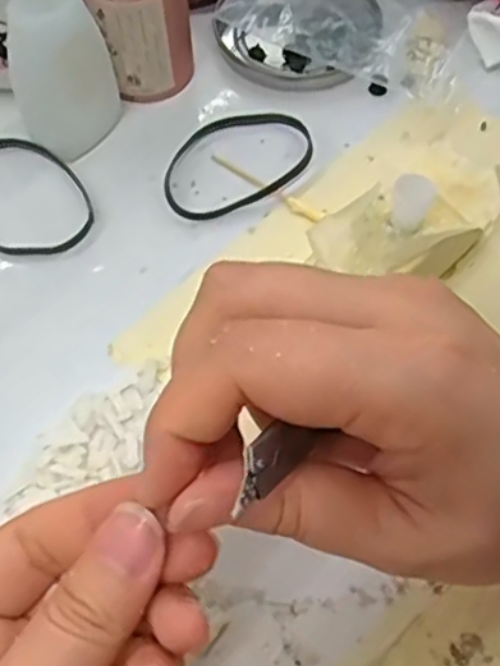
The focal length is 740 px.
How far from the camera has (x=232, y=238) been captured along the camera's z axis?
30.7 cm

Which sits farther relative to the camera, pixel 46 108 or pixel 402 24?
pixel 402 24

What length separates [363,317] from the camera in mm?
160

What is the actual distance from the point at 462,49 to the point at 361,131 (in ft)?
0.224

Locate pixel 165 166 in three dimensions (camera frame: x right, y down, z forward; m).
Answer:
(-0.036, -0.072, 0.326)

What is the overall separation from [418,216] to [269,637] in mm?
150

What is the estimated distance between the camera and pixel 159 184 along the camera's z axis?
320mm

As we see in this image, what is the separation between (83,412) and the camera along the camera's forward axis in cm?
26.3

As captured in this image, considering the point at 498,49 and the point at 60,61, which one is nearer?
the point at 60,61

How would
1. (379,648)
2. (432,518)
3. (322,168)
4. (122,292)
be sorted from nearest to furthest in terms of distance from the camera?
(432,518), (379,648), (122,292), (322,168)

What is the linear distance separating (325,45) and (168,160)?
3.83 inches

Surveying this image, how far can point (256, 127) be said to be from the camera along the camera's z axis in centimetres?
33.6

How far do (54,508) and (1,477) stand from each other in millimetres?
78

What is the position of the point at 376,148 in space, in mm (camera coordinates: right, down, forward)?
(55, -80, 327)

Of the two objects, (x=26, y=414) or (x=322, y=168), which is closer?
(x=26, y=414)

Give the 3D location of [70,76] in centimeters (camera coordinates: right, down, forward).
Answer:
(-7.1, -10.2, 30.2)

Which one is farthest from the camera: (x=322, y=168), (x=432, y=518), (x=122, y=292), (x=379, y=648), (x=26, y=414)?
(x=322, y=168)

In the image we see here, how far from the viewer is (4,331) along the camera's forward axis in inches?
11.22

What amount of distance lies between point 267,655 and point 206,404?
11.2cm

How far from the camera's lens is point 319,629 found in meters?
0.228

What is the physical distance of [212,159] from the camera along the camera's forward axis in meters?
0.328

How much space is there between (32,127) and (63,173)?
0.023m

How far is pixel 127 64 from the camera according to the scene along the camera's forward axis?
1.080ft
